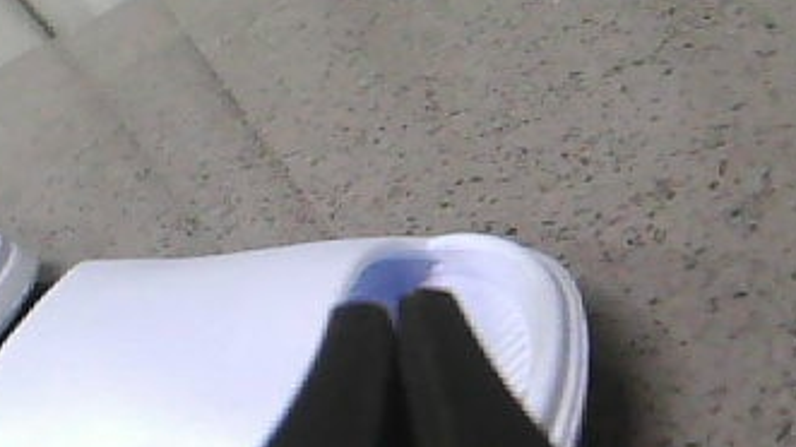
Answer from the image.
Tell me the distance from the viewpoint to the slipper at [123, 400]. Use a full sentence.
The distance between the lens and the slipper at [123, 400] is 23.7 cm.

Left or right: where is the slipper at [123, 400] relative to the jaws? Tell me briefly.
Measured against the claw, the slipper at [123, 400] lies left.

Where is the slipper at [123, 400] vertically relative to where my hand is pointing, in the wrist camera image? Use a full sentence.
The TCP, moving up or down in the tool frame to center on the slipper at [123, 400], needs to go 7.5 cm down.

